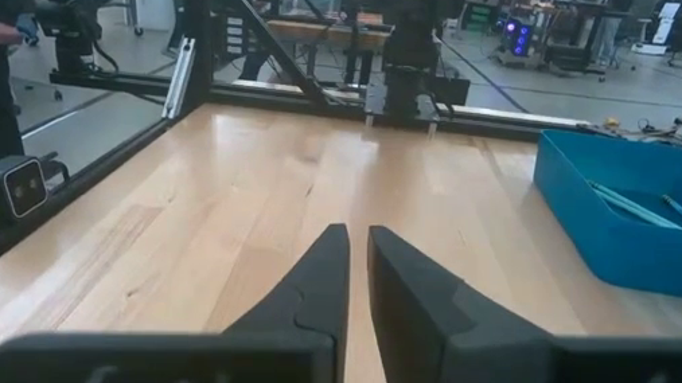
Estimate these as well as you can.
> Tell me the distance between the camera and the spot at [515, 301].
A) 7.9 inches
B) 2.3 inches
C) 4.3 inches
D) 14.5 inches
D
> Check: the spot at [268, 93] nearer than 64 inches to camera?
A) Yes
B) No
A
> Which is the more distant of the spot at [545, 73] and the spot at [355, 186]?
A) the spot at [355, 186]
B) the spot at [545, 73]
B
> What is the direct line distance between the spot at [451, 176] and the spot at [355, 186]?
A) 5.6 inches
B) 10.6 inches
C) 2.9 inches
A
